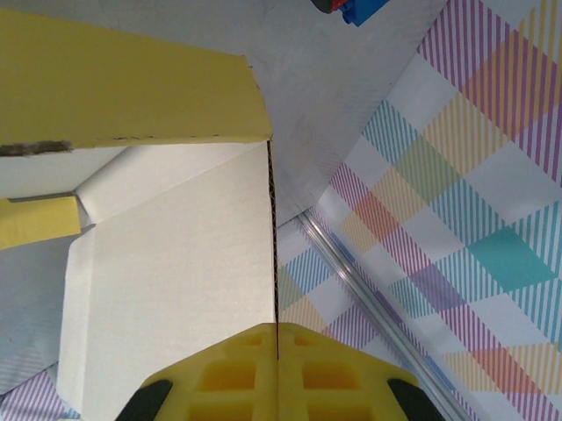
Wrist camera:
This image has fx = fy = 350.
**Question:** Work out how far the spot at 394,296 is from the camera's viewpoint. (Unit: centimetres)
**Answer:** 77.4 cm

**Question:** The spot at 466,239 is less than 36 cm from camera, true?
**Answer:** No

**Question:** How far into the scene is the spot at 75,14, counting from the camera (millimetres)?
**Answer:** 163 mm

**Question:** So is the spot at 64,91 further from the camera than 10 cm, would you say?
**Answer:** No

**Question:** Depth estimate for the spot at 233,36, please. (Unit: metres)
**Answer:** 0.236 m

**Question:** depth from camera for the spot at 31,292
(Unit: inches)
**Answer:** 13.9 in

